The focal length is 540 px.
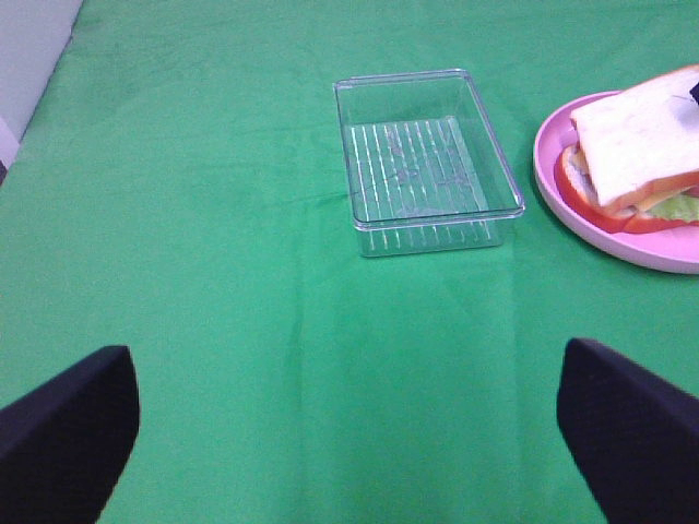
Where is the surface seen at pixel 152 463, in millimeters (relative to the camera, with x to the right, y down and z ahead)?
(-125, 144, 348)

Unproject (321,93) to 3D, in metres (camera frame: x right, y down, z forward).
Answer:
(-0.028, -0.159, 0.591)

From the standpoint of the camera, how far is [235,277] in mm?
438

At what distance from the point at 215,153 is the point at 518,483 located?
387 mm

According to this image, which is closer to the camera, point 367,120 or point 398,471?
point 398,471

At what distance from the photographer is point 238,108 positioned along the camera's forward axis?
1.896ft

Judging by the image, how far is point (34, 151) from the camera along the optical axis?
0.539 meters

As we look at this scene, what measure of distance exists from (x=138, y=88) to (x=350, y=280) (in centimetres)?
35.1

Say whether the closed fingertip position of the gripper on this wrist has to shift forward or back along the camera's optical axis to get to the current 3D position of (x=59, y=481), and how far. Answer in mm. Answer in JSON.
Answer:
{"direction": "back", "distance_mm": 30}

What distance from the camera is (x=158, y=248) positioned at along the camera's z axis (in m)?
0.458

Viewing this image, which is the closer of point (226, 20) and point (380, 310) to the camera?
point (380, 310)

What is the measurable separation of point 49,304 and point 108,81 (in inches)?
11.71

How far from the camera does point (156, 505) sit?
0.332m

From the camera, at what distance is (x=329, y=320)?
411mm

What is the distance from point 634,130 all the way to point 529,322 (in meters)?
0.197

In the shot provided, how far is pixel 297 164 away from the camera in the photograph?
521mm

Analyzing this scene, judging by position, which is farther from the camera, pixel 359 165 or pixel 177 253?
pixel 359 165

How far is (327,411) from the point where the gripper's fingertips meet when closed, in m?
0.261

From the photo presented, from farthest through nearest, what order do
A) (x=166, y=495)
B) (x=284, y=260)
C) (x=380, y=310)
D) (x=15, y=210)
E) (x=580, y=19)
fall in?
1. (x=580, y=19)
2. (x=15, y=210)
3. (x=284, y=260)
4. (x=380, y=310)
5. (x=166, y=495)

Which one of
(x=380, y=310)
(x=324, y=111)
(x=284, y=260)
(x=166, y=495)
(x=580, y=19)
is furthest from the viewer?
(x=580, y=19)

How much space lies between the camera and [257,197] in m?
0.495

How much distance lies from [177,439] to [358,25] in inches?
20.75

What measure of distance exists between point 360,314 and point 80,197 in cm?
28.6

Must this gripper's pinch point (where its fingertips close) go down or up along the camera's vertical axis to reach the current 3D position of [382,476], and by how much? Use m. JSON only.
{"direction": "down", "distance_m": 0.118}

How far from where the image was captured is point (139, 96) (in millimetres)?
594

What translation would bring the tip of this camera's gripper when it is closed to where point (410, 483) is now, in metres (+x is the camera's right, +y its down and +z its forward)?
(0.039, 0.120, 0.216)

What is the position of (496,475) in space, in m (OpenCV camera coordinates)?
(0.093, 0.148, 0.339)
